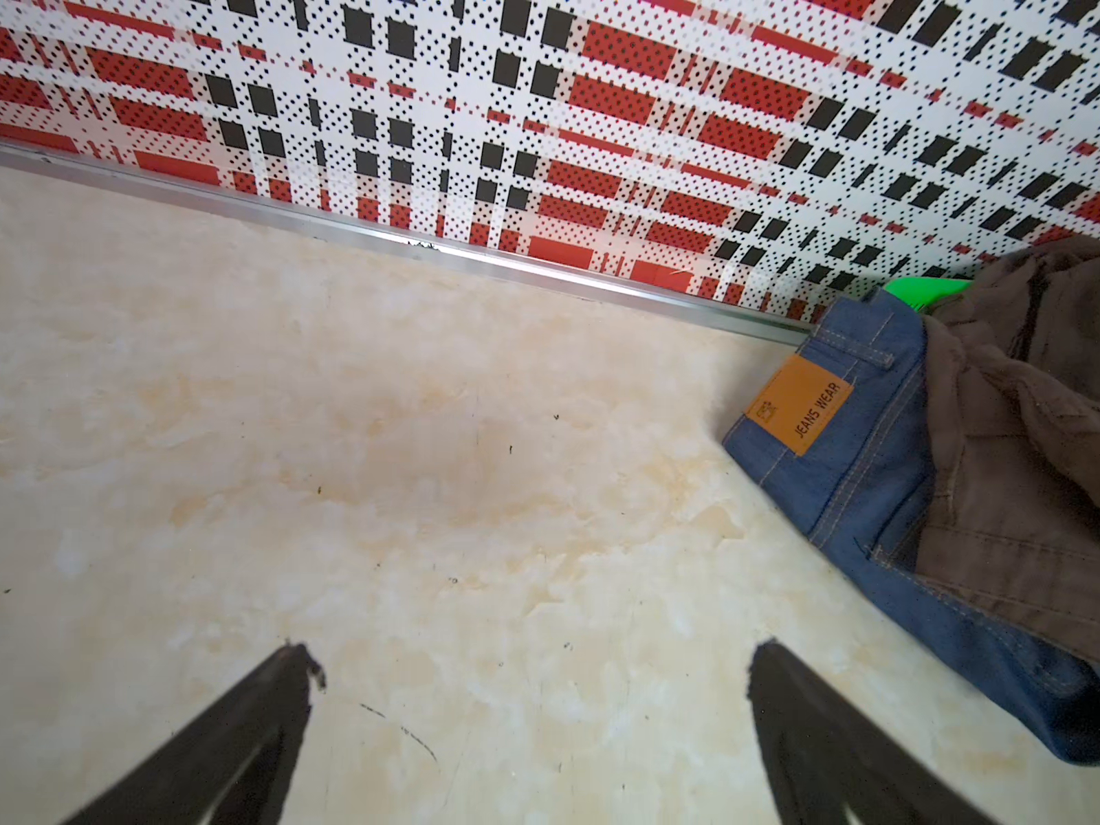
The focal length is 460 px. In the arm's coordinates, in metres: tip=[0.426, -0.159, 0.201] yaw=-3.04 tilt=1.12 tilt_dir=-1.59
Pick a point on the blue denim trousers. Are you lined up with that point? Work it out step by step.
Blue denim trousers: pixel (852, 491)
Going straight down, the gripper lands at: (441, 730)
Offset right in the picture ≈ 0.277 m
Offset up in the picture ≈ 0.139 m
Picture right, in the arm's axes = (cos(yaw), sin(yaw)) = (cos(-3.04), sin(-3.04)) = (-0.995, -0.101)
Picture up, in the arm's axes = (-sin(yaw), cos(yaw)) = (0.101, -0.995)
Move = offset right * picture right + offset up * picture up = 0.277 * (-0.995, -0.101) + 0.139 * (0.101, -0.995) = (-0.262, -0.166) m
New position = tip + move = (0.426, -0.159) + (-0.262, -0.166) = (0.164, -0.325) m
Distance to move = sqrt((-0.262)^2 + (-0.166)^2) = 0.310 m
Lined up (within 0.02 m)? 0.310 >= 0.02, so no
